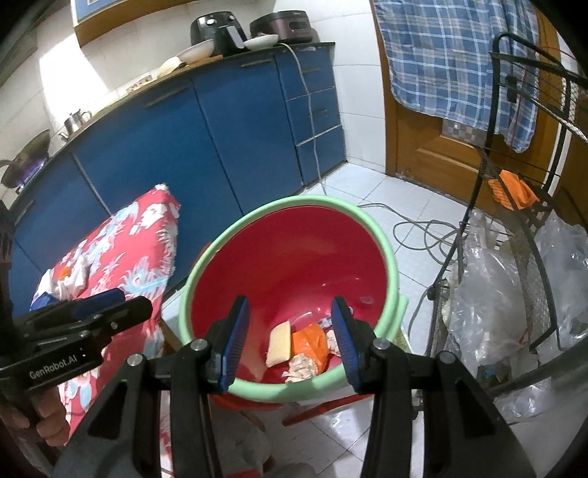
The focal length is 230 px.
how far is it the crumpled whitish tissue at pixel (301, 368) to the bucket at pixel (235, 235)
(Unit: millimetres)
241mm
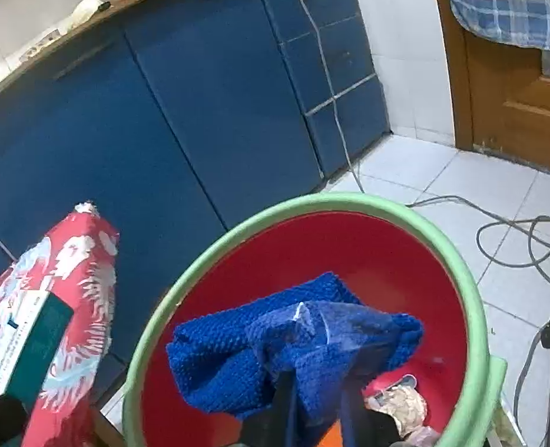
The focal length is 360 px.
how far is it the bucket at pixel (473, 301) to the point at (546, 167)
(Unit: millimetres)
1100mm
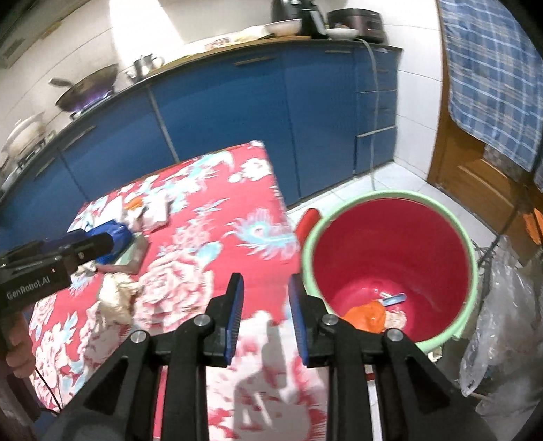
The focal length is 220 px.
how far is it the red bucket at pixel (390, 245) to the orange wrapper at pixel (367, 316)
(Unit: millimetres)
146mm
